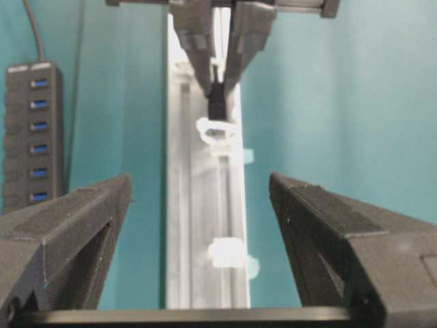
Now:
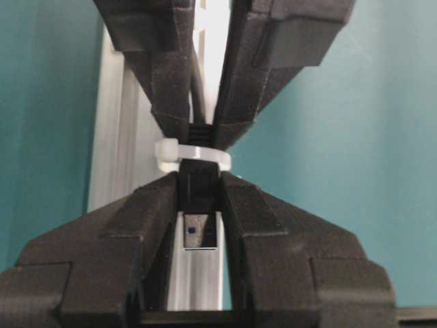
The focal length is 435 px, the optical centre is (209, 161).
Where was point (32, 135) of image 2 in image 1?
[129, 132]
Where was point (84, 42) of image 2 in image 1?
[155, 77]
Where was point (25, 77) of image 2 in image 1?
[122, 100]
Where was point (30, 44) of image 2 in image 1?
[123, 81]
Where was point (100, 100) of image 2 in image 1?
[169, 107]
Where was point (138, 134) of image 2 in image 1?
[191, 124]
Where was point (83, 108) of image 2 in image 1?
[157, 115]
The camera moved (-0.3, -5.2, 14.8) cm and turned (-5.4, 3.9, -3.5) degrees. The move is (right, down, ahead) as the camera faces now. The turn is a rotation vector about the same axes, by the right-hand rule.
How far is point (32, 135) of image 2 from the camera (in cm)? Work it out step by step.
In image 1: (129, 132)
Lens distortion: small
Without the rotation = (129, 132) rotated by (5.4, -3.9, 3.5) degrees = (100, 84)
Parallax in x = 100 − 32 = 68 px
Pixels from centre = 100 − 209 = -109 px
Depth = (focal length × move right − pixels from centre × move ahead) ÷ parallax = (435 × (-0.3) − (-109) × 14.8) ÷ 68 = (-130.5 − (-1613.2)) ÷ 68 = 1482.7 ÷ 68 = 21.8 cm
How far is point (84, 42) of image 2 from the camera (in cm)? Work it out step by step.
In image 1: (155, 77)
Lens distortion: small
Without the rotation = (155, 77) rotated by (5.4, -3.9, 3.5) degrees = (130, 28)
Parallax in x = 130 − 84 = 46 px
Pixels from centre = 130 − 209 = -79 px
Depth = (focal length × move right − pixels from centre × move ahead) ÷ parallax = (435 × (-0.3) − (-79) × 14.8) ÷ 46 = (-130.5 − (-1169.2)) ÷ 46 = 1038.7 ÷ 46 = 22.6 cm
